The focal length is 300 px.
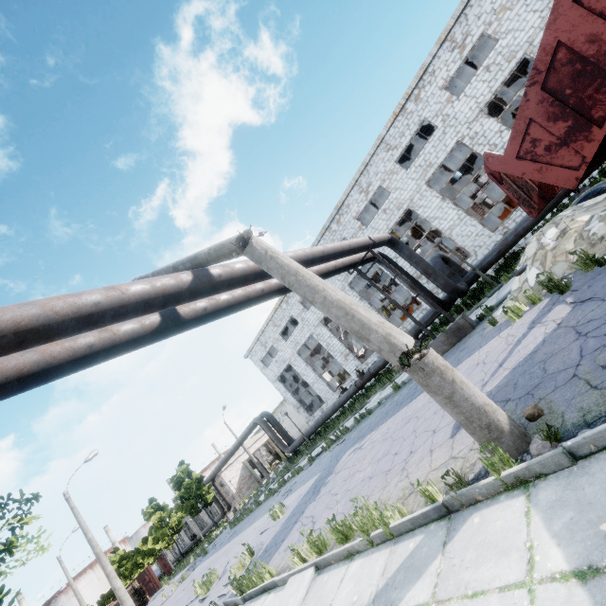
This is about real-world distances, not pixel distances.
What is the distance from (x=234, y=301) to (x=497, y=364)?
579 centimetres

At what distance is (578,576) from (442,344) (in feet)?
32.7

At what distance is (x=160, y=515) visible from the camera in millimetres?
44188

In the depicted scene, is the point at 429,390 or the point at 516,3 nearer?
the point at 429,390

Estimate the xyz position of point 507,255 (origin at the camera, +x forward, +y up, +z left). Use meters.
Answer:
(18.00, 2.84, -12.12)

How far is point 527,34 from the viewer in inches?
600

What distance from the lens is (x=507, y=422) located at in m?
3.46

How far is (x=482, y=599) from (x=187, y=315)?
569 centimetres

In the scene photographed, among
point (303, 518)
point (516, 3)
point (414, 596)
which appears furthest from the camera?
point (516, 3)

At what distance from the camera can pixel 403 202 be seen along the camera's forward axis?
67.2 ft

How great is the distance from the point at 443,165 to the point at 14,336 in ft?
72.7

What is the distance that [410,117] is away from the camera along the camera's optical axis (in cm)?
1902

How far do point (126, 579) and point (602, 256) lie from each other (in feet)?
281

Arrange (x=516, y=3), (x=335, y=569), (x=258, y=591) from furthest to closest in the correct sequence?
(x=516, y=3), (x=258, y=591), (x=335, y=569)

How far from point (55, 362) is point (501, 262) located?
69.2 feet

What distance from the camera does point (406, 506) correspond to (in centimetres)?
449

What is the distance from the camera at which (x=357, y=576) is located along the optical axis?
4051 millimetres

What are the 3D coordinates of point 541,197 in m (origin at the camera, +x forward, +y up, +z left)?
(7.04, 2.45, -5.54)

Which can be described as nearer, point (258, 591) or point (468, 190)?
point (258, 591)

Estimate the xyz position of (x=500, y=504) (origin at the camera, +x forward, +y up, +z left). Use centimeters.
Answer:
(300, -199, -196)

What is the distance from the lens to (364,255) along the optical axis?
1341 centimetres

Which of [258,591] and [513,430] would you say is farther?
[258,591]

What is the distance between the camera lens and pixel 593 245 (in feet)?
20.6
